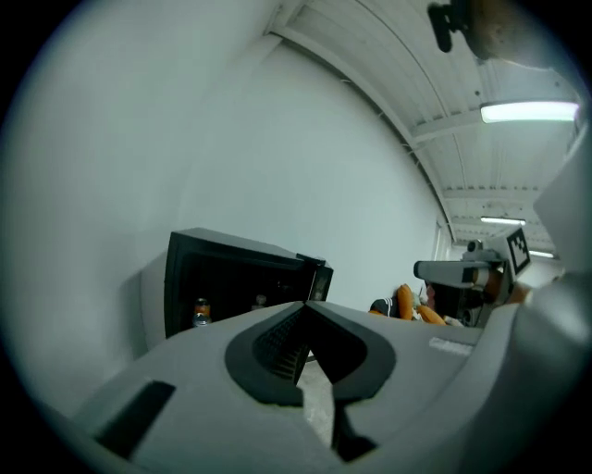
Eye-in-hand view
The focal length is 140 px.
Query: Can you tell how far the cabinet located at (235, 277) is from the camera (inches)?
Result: 22.5 inches
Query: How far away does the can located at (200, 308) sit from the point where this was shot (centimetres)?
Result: 39.9 centimetres
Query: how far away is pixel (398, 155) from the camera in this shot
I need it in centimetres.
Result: 144.3 centimetres
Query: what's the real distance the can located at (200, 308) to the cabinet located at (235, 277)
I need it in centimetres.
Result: 19.9 centimetres
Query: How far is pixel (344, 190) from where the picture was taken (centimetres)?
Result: 101.5 centimetres
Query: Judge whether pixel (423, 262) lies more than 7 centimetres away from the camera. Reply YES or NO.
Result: YES
